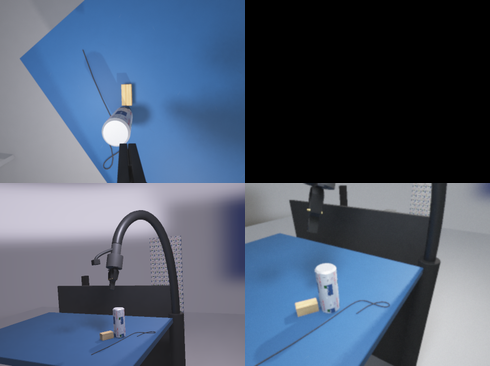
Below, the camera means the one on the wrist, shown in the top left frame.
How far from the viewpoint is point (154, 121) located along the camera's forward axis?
0.331 m

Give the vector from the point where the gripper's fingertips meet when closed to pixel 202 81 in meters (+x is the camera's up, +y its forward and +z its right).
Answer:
(0.089, 0.193, 0.209)

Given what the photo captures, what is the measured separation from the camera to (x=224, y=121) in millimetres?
309

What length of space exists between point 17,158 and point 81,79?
1832mm

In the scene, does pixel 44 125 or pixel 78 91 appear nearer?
pixel 78 91

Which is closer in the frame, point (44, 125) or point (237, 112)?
point (237, 112)

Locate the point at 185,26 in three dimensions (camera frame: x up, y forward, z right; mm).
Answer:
(177, 313, 169)

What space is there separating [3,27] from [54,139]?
4.910 feet

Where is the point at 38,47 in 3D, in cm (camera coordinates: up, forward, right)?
(13.9, 36.6, -26.3)

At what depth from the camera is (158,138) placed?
331 millimetres

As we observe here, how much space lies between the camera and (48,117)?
1.378 m

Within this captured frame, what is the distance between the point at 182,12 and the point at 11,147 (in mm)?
2132

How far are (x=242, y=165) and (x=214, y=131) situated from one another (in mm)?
115

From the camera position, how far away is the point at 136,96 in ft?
1.098

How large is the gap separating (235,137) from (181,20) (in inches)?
13.58

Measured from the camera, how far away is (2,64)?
1.427 meters

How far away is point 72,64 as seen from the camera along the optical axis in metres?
0.354

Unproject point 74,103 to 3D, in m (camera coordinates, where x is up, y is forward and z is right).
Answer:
(-0.036, 0.358, -0.147)

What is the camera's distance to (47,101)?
1372 mm

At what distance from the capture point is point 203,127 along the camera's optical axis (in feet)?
1.037

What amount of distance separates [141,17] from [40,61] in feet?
1.097

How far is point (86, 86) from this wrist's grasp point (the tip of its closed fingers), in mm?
270

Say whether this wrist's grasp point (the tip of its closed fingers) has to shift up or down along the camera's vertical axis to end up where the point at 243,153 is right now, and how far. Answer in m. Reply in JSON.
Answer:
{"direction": "down", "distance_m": 0.102}

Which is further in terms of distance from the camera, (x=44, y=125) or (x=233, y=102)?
(x=44, y=125)

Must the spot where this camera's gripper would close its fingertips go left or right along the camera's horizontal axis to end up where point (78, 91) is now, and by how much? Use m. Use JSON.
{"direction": "left", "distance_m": 0.139}
